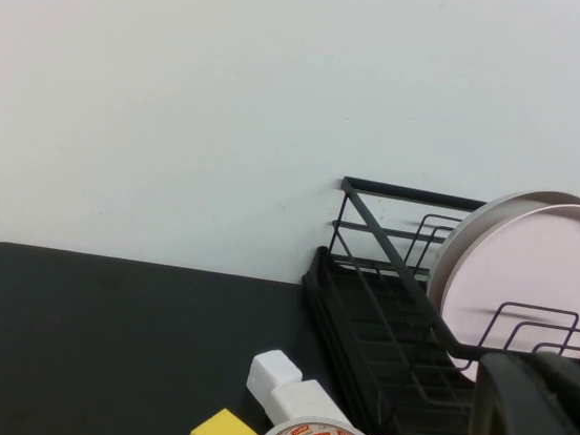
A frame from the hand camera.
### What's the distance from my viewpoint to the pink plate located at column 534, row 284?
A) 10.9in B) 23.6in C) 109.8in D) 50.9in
B) 23.6in

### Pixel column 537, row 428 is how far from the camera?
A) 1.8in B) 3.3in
B) 3.3in

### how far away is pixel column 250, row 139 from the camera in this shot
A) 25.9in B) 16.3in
A) 25.9in

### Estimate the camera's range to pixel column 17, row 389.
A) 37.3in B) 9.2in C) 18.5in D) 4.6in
C) 18.5in

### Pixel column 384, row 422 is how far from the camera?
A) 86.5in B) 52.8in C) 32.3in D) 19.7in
D) 19.7in

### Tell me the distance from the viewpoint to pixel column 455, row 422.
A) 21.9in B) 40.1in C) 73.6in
A) 21.9in

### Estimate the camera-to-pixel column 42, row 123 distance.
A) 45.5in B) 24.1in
B) 24.1in

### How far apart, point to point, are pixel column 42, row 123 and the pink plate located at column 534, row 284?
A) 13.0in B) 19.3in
B) 19.3in

